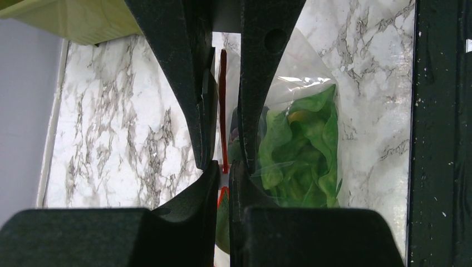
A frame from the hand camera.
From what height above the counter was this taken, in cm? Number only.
35.9
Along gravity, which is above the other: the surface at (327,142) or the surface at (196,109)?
surface at (196,109)
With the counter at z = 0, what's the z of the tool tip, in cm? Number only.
22.2
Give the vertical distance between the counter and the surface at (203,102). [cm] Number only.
26.7
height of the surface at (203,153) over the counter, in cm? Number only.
24.8
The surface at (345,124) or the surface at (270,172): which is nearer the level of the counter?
surface at (345,124)
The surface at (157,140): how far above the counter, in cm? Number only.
0.0
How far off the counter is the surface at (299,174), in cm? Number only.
16.5
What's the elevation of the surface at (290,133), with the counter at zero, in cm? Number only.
18.4
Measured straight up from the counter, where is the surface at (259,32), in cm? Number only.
28.5
